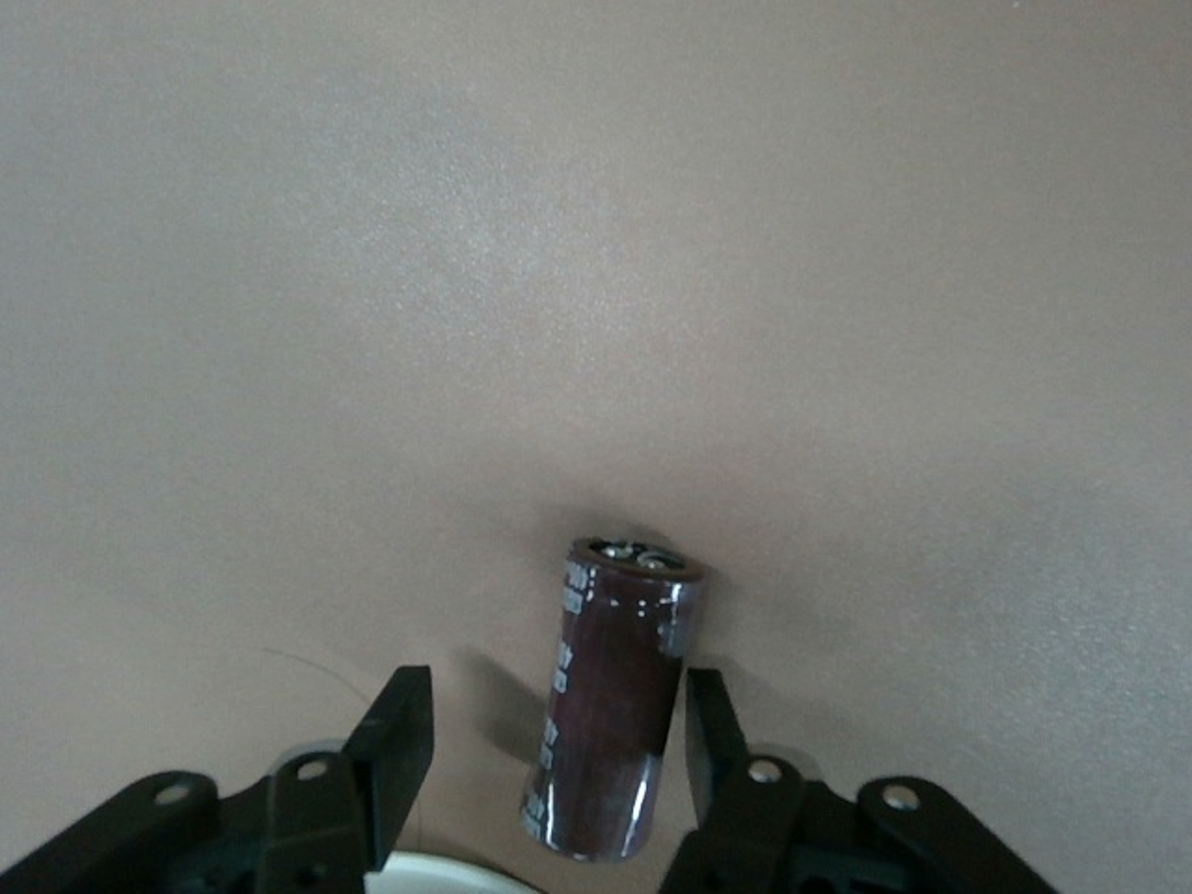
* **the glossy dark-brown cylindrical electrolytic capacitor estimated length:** 0.065 meters.
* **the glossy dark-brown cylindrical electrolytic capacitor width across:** 0.025 meters.
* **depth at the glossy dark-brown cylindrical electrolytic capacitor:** 0.139 meters.
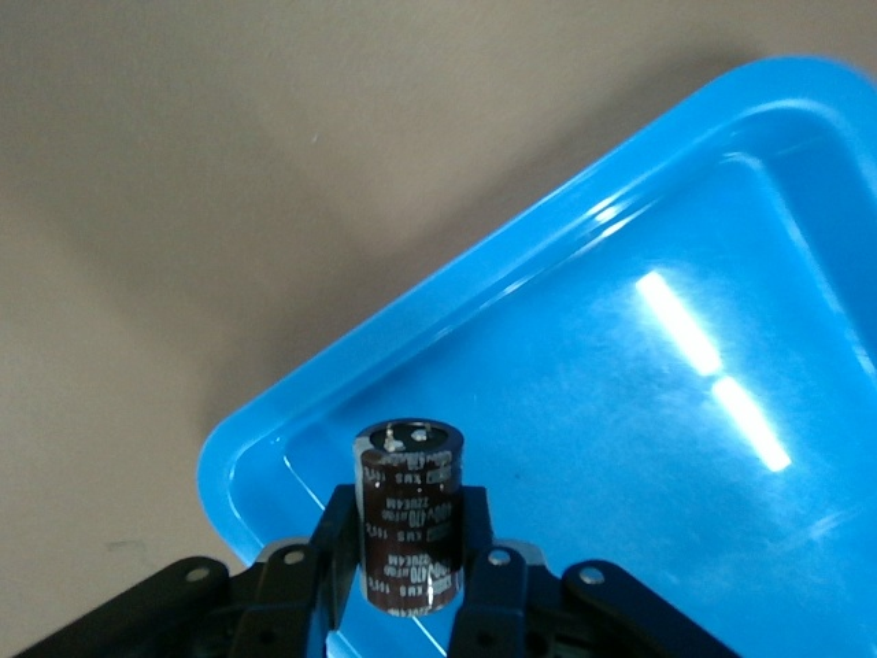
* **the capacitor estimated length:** 0.053 meters.
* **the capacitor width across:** 0.027 meters.
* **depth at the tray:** 0.194 meters.
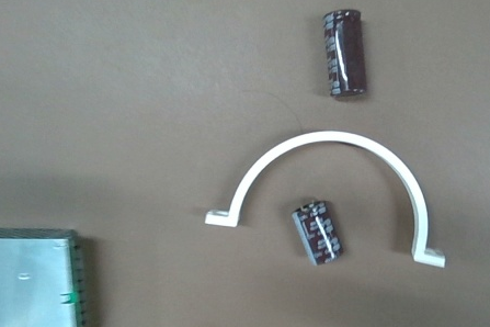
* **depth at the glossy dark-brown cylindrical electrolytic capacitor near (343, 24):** 0.319 meters.
